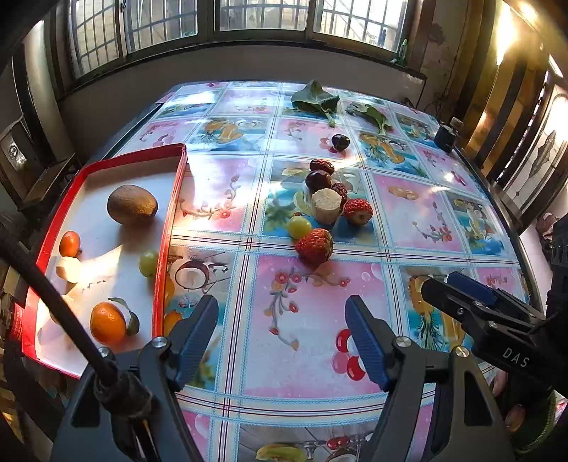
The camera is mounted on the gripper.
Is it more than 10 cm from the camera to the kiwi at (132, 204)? Yes.
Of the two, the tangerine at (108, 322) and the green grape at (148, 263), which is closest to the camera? The tangerine.
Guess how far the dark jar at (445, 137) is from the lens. 36.5 cm.
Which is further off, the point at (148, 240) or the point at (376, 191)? The point at (376, 191).
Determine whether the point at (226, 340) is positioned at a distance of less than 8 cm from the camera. No.
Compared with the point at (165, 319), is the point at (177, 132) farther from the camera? Yes.
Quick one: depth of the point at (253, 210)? 23.0 cm.
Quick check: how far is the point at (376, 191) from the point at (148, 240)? 27.8 cm.
